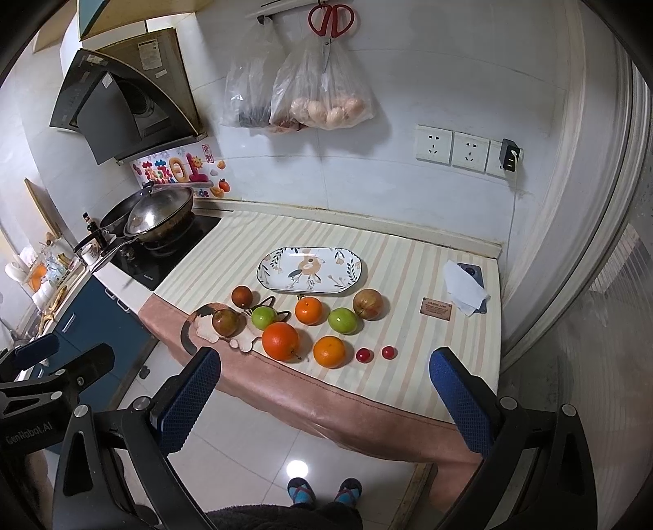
What's the depth of the counter at (408, 260) in this frame, in mm? No need to be exact. -> 652 mm
Set the gripper width for the big orange at (281, 340): how wide is it, in mm? No need to be exact. -> 78 mm
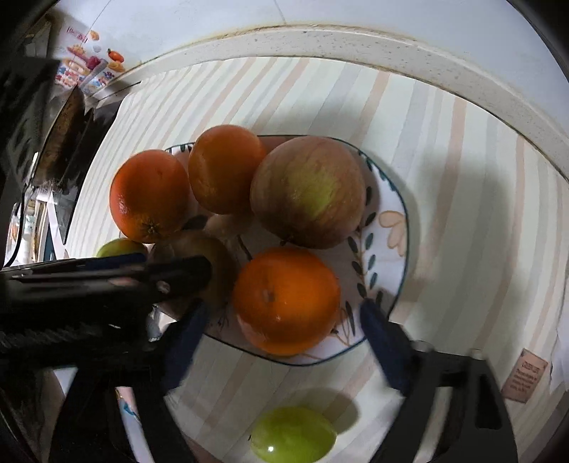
What's the depth of the bigger blotchy apple at (307, 191) in this frame, in mm? No need to be exact. -> 96 mm
Set the gripper width for the bigger blotchy apple at (307, 191): how wide is it, in mm? No need to be exact. -> 59 mm
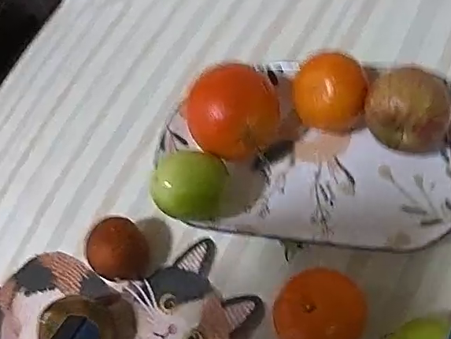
What's the depth of the dark red fruit at (117, 247) in this frame, in mm? No need to be exact. -> 365 mm
